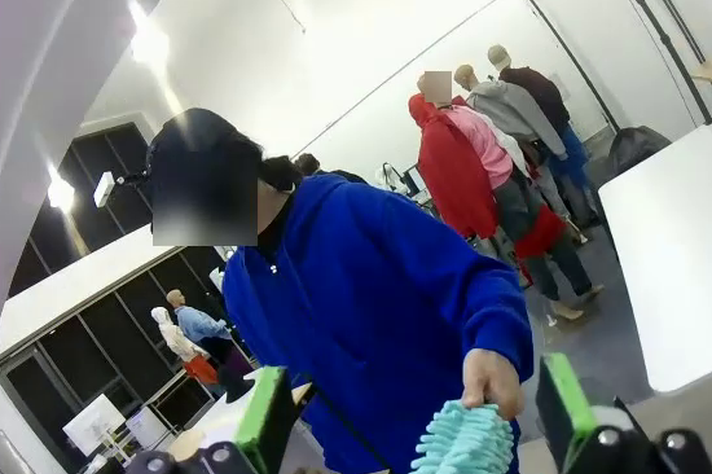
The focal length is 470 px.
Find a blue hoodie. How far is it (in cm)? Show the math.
Position in the image: (373, 304)
Edges: (319, 390), (451, 231)
Size in the image = √((451 - 319)² + (390 - 231)²) = 207 px
Physical size ≈ 35.0 cm
Distance = focal length × physical size / size in the image = 470 × 35.0 / 207 = 79.5 cm
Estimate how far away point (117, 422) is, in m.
4.796
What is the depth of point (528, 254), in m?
2.454
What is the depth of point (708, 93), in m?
2.570
